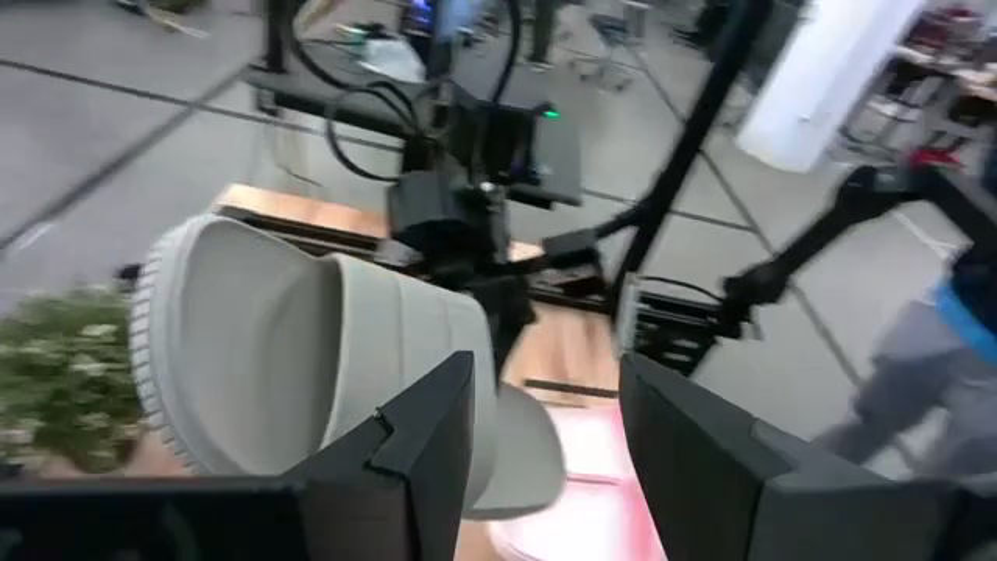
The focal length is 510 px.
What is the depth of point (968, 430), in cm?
106.6
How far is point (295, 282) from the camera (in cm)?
18.8
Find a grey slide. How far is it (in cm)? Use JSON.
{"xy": [240, 324], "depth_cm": 17.3}
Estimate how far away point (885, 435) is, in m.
1.272
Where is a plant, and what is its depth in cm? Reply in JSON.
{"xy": [70, 410], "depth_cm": 46.0}
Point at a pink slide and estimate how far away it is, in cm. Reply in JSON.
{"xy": [597, 527], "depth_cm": 47.1}
